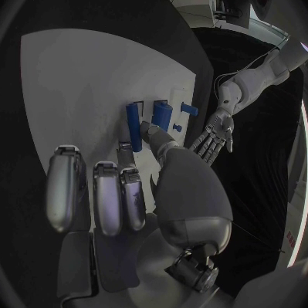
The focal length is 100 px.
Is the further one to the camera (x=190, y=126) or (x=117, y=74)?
(x=190, y=126)

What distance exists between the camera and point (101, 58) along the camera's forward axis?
0.088 meters

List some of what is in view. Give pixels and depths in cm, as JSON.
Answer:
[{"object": "board", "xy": [79, 85], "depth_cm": 8.1}]

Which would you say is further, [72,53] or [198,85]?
[198,85]

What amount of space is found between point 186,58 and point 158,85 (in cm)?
14.4

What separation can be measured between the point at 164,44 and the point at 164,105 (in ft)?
0.351

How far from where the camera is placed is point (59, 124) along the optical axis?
76 mm

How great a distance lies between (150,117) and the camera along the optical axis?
166 millimetres

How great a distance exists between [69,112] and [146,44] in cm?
13.5

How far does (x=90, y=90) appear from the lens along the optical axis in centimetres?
9.3

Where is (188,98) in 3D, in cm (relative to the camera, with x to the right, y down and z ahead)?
(11.3, -14.2, 30.6)

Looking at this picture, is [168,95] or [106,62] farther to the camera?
[168,95]

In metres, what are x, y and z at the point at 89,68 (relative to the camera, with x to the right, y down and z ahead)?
(-0.067, -0.074, 0.082)

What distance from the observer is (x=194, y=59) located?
275 mm

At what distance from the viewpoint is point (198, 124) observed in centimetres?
50.0

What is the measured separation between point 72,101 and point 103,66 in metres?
0.048

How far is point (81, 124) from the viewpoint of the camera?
0.316ft

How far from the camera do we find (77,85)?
0.079 metres
